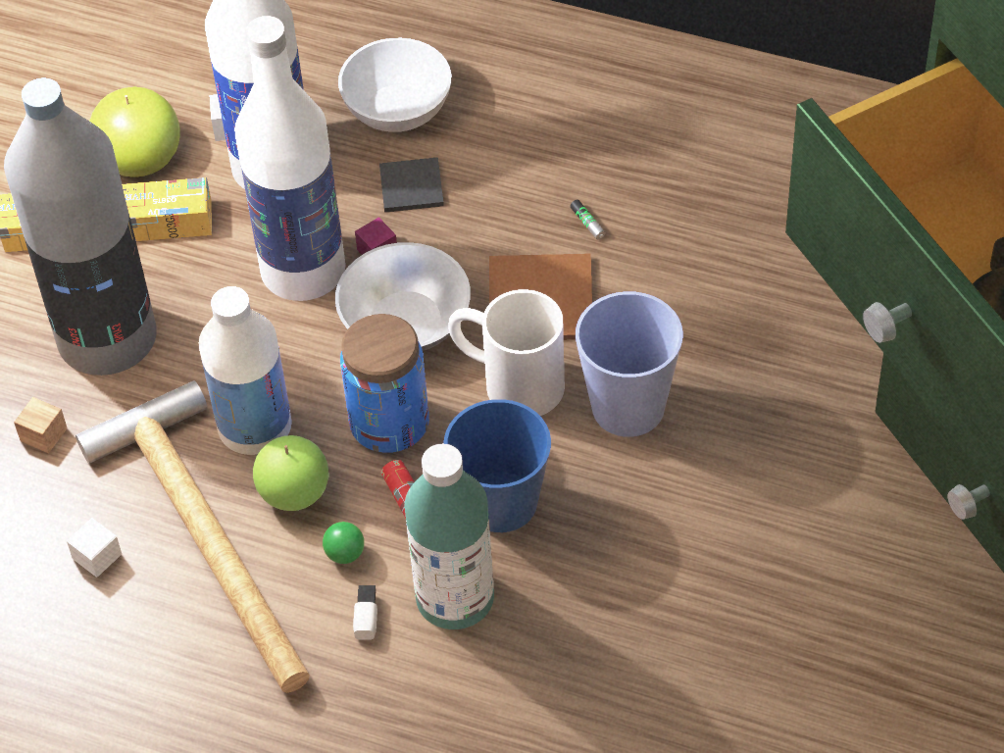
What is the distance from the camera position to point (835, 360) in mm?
2133

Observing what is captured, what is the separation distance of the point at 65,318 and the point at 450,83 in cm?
43.2

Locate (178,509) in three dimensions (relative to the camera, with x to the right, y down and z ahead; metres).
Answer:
(-0.265, 0.109, 2.044)

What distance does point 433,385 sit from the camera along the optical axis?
2.132 m

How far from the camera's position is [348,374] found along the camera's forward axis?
2.023m

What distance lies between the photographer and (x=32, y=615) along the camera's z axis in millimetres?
2011

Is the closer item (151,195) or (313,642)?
(313,642)

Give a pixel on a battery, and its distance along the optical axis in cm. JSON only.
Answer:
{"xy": [587, 220], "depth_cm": 222.2}

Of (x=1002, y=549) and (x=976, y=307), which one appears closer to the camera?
(x=976, y=307)

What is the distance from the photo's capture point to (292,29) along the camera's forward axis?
7.010 feet

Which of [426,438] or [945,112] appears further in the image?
[426,438]

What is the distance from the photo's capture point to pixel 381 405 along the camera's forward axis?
2.030 metres

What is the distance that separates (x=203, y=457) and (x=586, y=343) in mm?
337

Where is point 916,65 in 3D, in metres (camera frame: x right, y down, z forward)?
(0.394, -0.296, 2.365)

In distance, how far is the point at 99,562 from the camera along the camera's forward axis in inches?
79.48

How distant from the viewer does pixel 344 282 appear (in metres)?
2.157

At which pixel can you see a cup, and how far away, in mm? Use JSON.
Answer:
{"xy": [629, 349], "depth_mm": 2099}

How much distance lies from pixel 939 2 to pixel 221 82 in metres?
0.717

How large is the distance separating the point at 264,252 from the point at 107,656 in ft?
1.270
